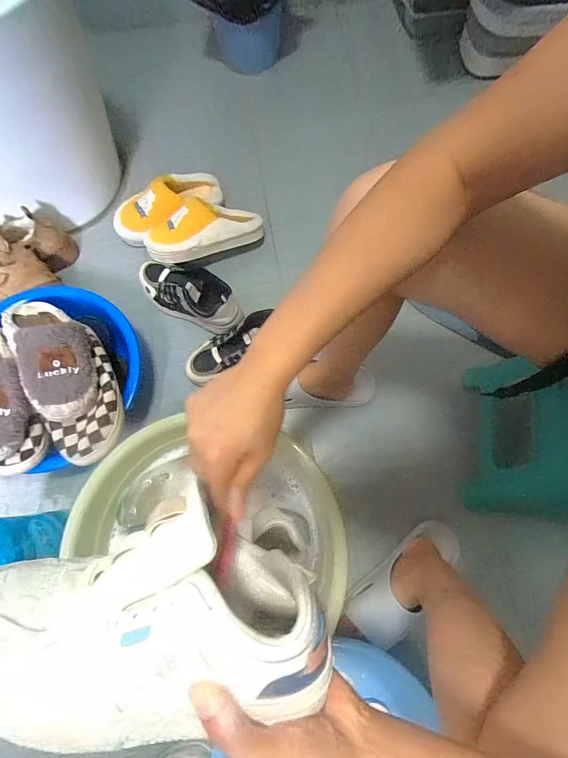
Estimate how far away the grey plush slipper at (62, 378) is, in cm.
61.1
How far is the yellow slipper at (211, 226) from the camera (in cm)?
78.7
